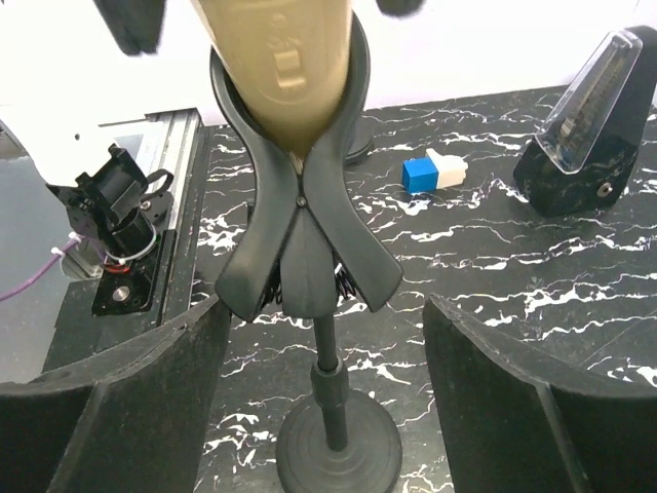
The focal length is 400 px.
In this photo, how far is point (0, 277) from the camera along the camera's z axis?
0.524 m

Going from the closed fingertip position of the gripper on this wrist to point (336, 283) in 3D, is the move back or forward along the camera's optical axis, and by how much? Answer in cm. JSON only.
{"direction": "back", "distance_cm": 3.2}

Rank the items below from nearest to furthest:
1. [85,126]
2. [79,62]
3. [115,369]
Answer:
[115,369]
[85,126]
[79,62]

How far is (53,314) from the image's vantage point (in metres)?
0.480

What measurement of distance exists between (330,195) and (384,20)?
624mm

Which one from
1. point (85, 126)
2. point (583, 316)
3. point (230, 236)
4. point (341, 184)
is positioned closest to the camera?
point (341, 184)

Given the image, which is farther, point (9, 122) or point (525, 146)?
point (525, 146)

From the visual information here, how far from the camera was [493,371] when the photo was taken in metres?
0.086

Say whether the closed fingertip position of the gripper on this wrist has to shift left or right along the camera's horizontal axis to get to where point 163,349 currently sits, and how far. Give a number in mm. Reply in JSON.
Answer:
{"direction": "left", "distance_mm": 37}

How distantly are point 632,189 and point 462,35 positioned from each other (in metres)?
0.351

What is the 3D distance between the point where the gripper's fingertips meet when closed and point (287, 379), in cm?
28.3

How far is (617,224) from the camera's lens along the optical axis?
0.490 m

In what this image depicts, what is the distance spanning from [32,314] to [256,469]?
34.2cm

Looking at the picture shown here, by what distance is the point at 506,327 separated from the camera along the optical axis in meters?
0.421

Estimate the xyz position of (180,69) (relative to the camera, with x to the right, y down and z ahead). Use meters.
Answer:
(-0.247, -0.301, 0.663)

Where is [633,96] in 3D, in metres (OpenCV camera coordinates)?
(0.307, -0.155, 0.400)

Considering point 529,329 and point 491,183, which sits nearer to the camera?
point 529,329

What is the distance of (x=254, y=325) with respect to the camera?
17.65 inches

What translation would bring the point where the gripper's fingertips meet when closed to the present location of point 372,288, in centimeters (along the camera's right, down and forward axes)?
(1.3, -0.9, -3.7)

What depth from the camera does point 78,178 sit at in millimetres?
394

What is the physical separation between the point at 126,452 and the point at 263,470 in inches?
12.77

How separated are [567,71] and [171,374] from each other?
851 mm

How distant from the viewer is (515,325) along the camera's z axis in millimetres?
421

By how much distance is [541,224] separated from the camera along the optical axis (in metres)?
0.500

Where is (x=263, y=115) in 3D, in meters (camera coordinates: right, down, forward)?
(-0.018, -0.036, 0.108)

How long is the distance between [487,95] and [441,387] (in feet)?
2.219

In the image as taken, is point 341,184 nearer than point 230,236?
Yes
